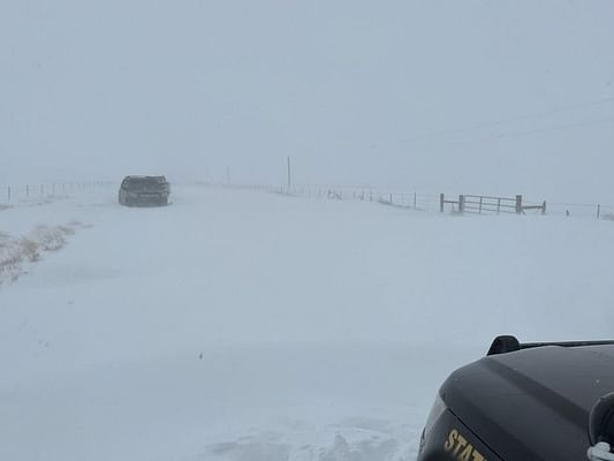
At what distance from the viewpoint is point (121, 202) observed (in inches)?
921

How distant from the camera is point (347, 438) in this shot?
435 cm

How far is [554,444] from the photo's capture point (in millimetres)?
1807

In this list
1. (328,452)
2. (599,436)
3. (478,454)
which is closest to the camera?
(599,436)

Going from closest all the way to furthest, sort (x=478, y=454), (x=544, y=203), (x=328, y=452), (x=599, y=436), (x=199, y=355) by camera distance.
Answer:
(x=599, y=436) → (x=478, y=454) → (x=328, y=452) → (x=199, y=355) → (x=544, y=203)

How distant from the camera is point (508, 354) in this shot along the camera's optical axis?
270cm

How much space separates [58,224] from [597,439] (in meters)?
17.1

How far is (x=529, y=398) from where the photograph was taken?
2.15 m

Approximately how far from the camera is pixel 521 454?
1.85 meters

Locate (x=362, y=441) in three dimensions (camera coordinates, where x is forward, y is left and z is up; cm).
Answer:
(428, -41, -156)

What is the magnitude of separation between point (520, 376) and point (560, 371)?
0.17 m

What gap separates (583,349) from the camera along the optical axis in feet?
8.92

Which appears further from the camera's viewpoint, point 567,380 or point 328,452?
point 328,452

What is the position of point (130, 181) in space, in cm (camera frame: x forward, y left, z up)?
(2296, 715, 199)

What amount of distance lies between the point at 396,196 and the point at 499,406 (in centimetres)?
3404

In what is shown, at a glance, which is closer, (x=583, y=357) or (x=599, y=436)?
(x=599, y=436)

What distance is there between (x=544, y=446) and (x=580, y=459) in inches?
5.1

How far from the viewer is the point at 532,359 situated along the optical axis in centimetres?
258

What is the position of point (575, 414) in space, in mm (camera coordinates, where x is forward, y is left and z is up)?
(1938, -879, -603)

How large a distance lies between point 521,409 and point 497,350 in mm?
807

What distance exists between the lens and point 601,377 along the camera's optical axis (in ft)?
7.50

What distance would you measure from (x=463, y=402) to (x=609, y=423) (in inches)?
35.6

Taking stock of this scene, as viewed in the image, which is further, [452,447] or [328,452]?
[328,452]
